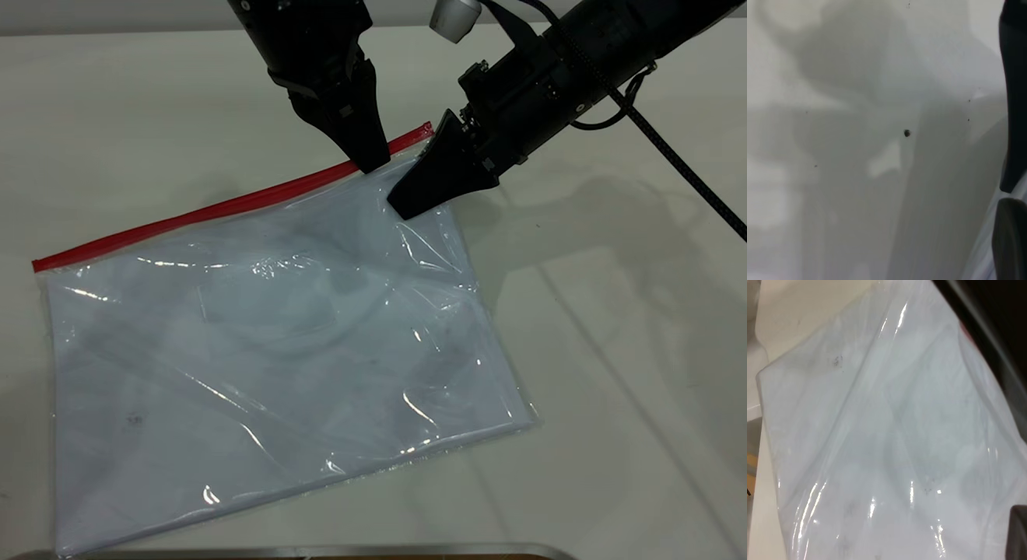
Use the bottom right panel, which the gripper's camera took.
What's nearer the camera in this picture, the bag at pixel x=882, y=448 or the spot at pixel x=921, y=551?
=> The spot at pixel x=921, y=551.
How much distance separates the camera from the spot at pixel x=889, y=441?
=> 0.259 m.
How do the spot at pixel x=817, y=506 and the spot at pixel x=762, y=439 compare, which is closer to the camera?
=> The spot at pixel x=817, y=506.
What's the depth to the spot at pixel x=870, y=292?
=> 0.349 m.
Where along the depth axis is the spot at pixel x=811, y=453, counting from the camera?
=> 0.300 m.
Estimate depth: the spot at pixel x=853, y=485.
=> 0.267 m.
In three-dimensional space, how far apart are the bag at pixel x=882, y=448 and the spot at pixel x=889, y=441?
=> 0.007 m.
